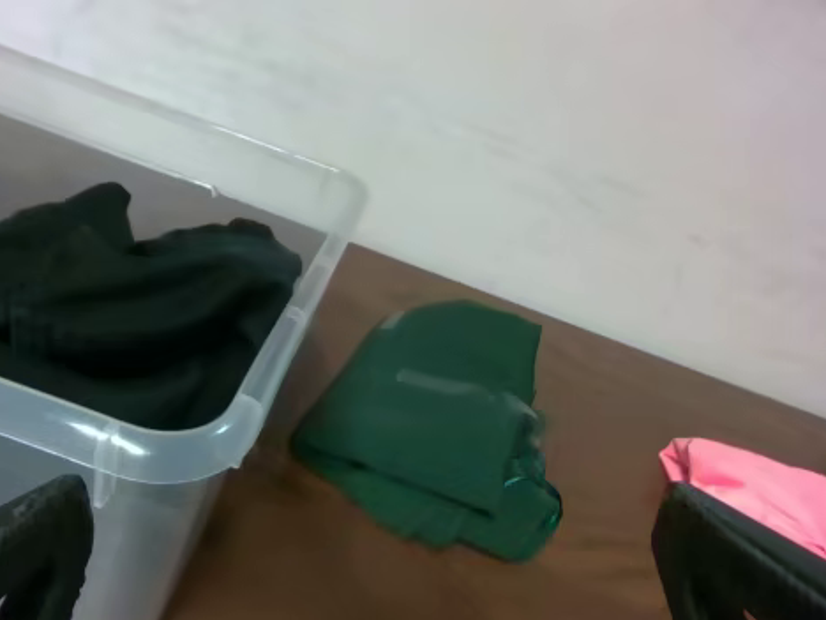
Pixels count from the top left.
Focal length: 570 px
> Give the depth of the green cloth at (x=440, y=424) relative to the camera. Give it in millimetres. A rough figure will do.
343
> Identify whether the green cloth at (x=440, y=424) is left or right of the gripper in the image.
right
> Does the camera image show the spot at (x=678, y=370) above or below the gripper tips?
above
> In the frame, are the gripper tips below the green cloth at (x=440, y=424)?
yes
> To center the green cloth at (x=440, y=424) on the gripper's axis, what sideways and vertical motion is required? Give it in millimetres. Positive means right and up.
40, -131
